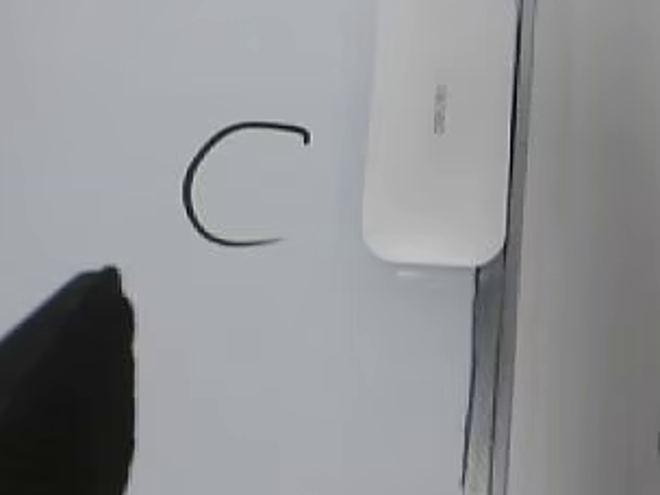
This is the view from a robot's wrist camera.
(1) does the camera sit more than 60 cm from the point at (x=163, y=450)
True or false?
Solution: false
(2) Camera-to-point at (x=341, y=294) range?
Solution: roughly 47.5 cm
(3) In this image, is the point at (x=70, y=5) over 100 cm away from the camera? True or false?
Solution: false
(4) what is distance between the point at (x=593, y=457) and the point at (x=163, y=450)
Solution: roughly 18.2 cm
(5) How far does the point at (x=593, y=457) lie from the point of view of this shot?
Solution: roughly 45.6 cm
